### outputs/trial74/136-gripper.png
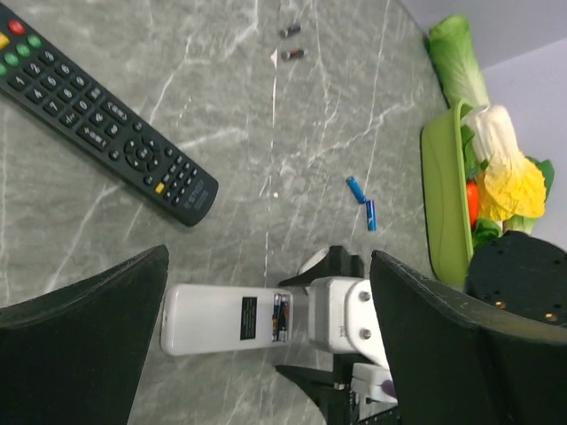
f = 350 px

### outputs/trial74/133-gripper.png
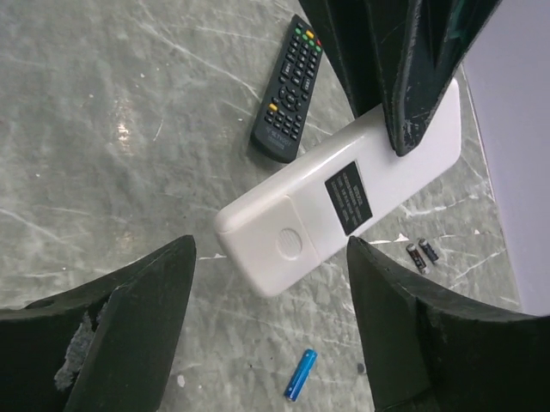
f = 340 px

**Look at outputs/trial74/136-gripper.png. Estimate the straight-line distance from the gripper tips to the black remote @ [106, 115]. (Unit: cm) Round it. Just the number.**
17

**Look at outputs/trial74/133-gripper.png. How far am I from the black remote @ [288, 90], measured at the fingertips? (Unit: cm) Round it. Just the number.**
22

